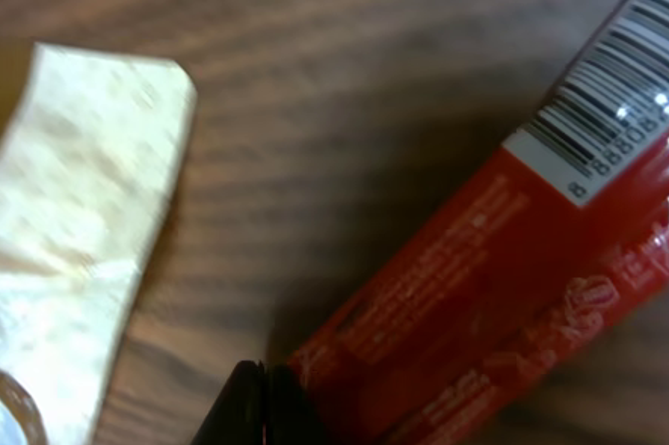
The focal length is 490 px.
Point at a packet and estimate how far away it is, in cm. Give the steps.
Position in the image: (653, 100)
Edges: (497, 153), (606, 254)
Apparent size = √((606 - 497)² + (254 - 153)²) = 149 px
Actual size ≈ 2.0 cm
Distance from the camera = focal length × actual size / apparent size = 490 × 2.0 / 149 = 6.6 cm
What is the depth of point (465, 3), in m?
0.08
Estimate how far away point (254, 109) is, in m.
0.10
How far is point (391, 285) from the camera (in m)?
0.08
